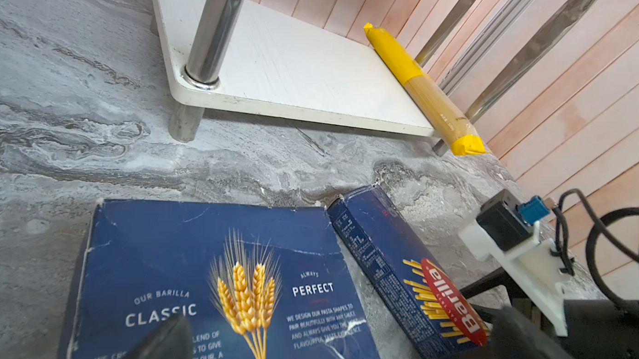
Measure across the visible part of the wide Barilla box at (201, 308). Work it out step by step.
Physical size ≈ 14.3 cm
Endpoints: (67, 306), (363, 312)
Size in pixels = √((363 − 67)² + (312 − 306)²) = 296 px
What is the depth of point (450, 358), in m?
0.241
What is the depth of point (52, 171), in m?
0.213
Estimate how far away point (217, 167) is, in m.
0.290
